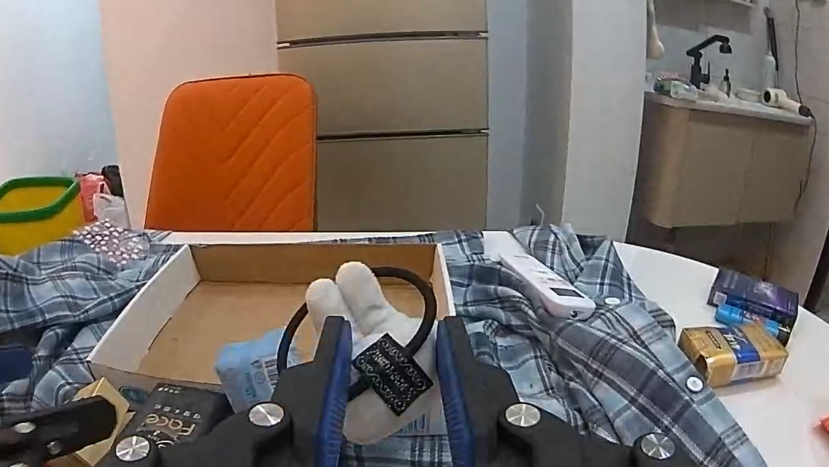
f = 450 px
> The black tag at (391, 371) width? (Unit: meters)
0.014
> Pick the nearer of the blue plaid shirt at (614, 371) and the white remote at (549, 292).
blue plaid shirt
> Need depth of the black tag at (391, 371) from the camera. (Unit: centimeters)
11.7
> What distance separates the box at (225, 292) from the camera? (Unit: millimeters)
390
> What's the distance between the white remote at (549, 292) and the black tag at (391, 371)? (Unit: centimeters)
24.2
